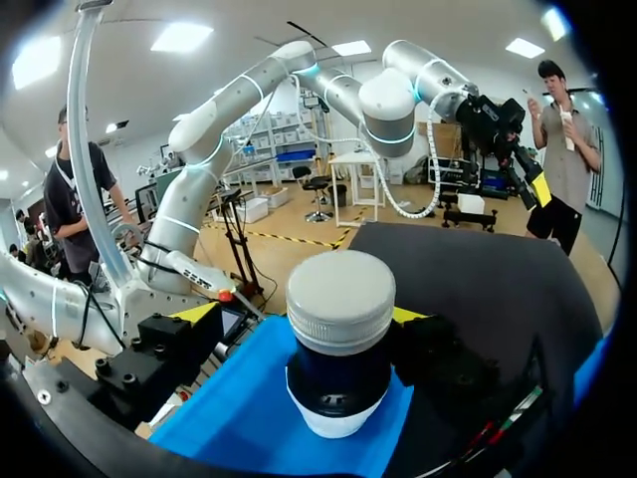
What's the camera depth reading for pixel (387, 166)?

about 369 cm

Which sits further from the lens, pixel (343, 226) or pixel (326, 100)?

pixel (343, 226)

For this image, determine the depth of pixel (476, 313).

about 23 cm

